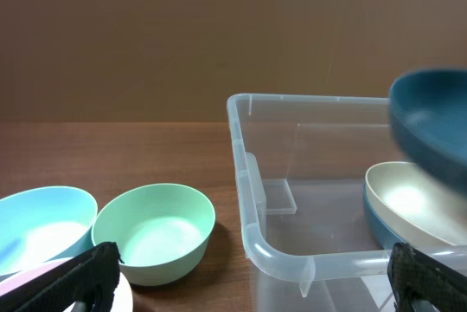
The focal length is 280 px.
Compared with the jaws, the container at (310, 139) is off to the right.
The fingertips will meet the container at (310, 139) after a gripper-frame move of 3.0 in to the right, 3.3 in down and 11.8 in forward.
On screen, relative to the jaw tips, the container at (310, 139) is higher.
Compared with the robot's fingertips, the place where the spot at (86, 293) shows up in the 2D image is lower.
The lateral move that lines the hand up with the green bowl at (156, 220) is 4.8 in to the left.
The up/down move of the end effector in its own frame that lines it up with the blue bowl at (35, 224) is 5.3 in down.
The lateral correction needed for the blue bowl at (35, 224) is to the left.
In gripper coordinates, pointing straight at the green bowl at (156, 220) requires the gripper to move down.
